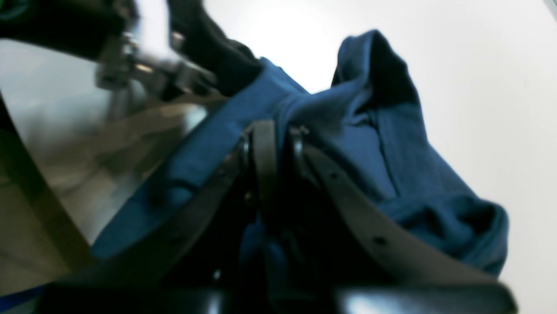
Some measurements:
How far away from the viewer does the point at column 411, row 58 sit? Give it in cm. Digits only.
24.7

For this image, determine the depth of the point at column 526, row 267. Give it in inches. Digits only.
9.2

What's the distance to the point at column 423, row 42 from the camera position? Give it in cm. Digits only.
25.2

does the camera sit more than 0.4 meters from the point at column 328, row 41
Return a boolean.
false

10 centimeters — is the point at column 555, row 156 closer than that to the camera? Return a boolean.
false

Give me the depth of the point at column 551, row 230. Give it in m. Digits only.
0.247

